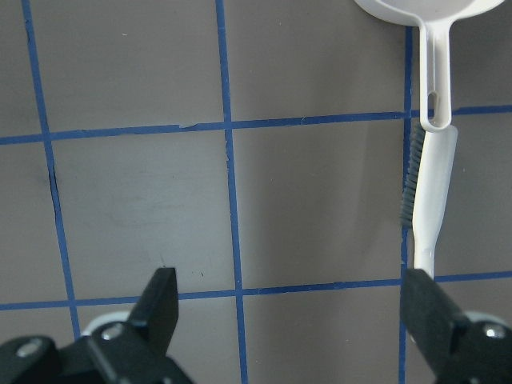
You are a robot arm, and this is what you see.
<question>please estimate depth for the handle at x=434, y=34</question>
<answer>Looks like 41.2cm.</answer>
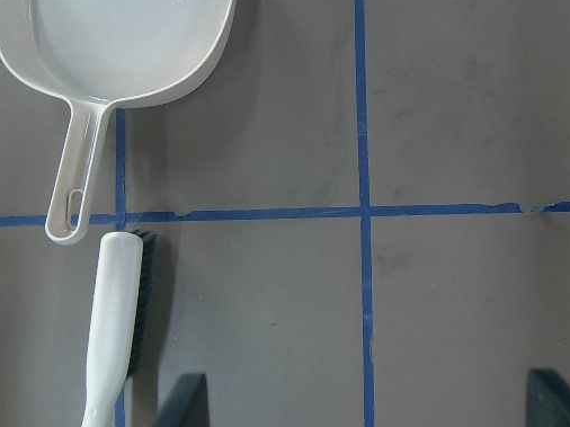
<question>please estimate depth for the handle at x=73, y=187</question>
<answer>Looks like 46.2cm.</answer>
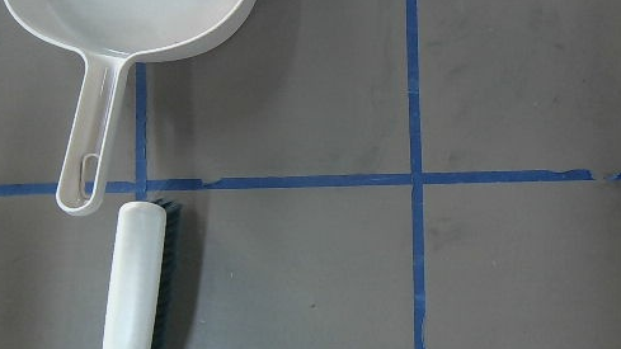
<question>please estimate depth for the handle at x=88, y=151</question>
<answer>Looks like 45.7cm.</answer>
